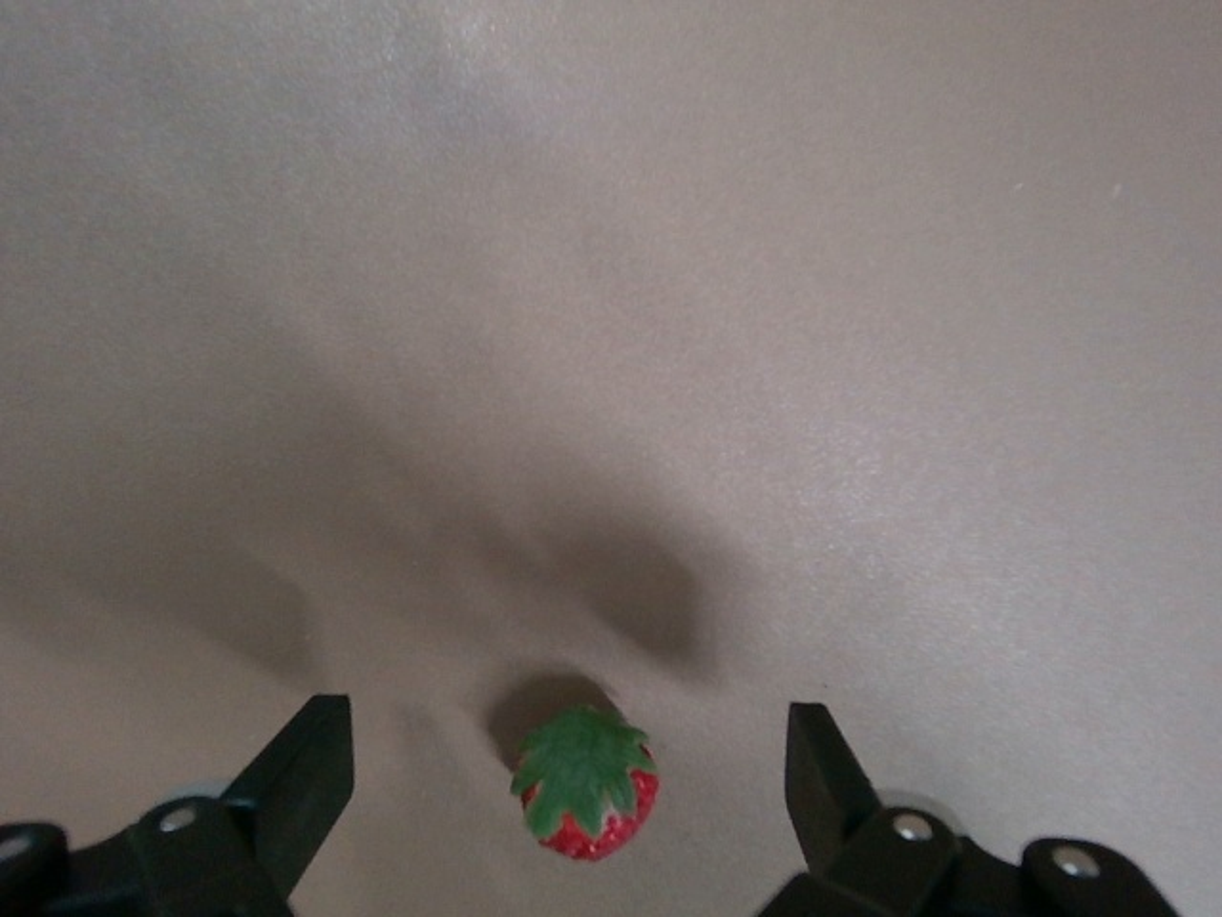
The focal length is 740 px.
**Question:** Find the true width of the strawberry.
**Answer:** 0.031 metres

